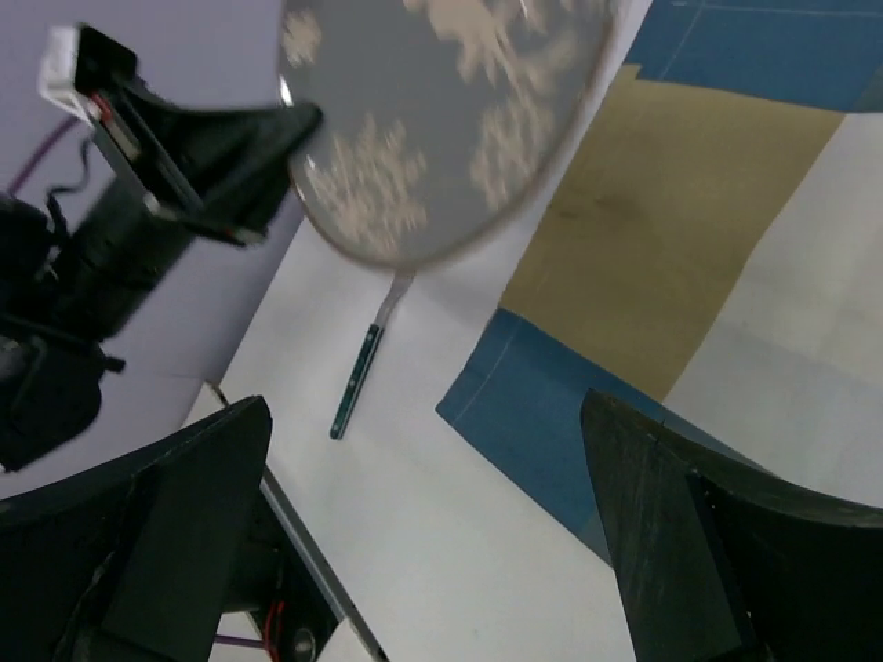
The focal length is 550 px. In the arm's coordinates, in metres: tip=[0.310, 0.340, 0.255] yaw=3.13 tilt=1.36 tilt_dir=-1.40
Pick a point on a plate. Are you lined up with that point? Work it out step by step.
Plate: at (449, 99)
Spot straight below the gripper: (690, 491)
Error right in the picture ~ -0.008 m
Error up in the picture ~ 0.138 m
Picture right, in the arm's axes = (cos(yaw), sin(yaw)) = (cos(3.13), sin(3.13)) = (-1.000, 0.012)
Picture up, in the arm's axes = (-sin(yaw), cos(yaw)) = (-0.012, -1.000)
Move = error right * picture right + error up * picture up = -0.008 * (-1.000, 0.012) + 0.138 * (-0.012, -1.000) = (0.006, -0.138) m
Target = tip + move = (0.310, 0.340) + (0.006, -0.138) = (0.316, 0.202) m
Length of the move = sqrt(0.006**2 + (-0.138)**2) = 0.138 m
Lined up (within 0.02 m)? 0.138 >= 0.02, so no
